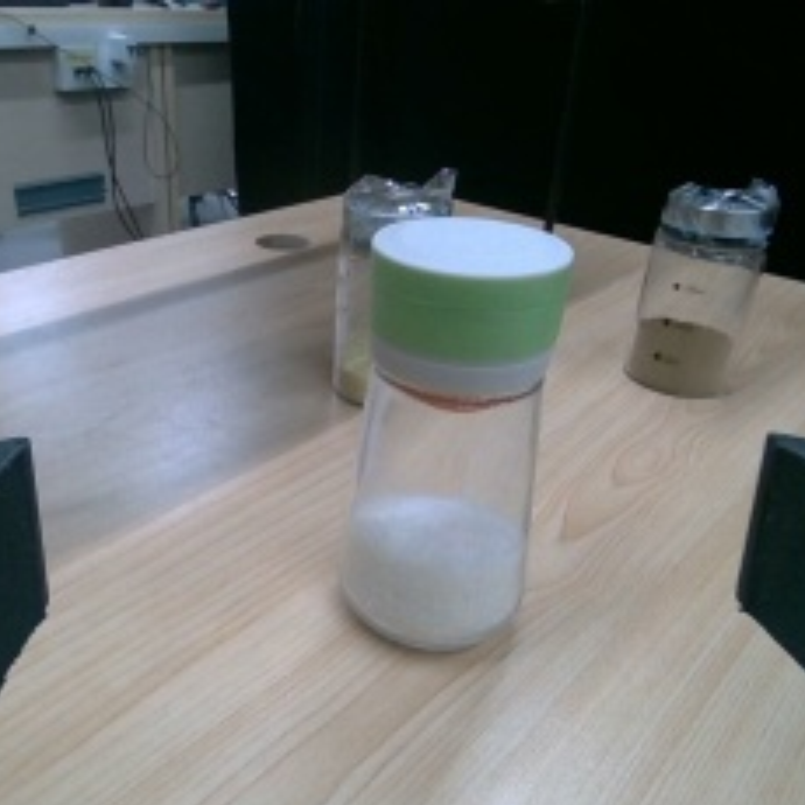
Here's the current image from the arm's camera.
Q1. In the frame, is the foil-covered lid at (712, 215) to the right or to the left of the green-and-white lid at (470, 278)?
A1. Right

Q2. If the gripper picked up the foil-covered lid at (712, 215), would it bring it closer to the camera or farther from the camera to place it at the green-and-white lid at (470, 278)?
A2. Closer

Q3. Does the green-and-white lid at (470, 278) measure over 0.04m across? Write 1 for yes and 0 for no.
A3. 1

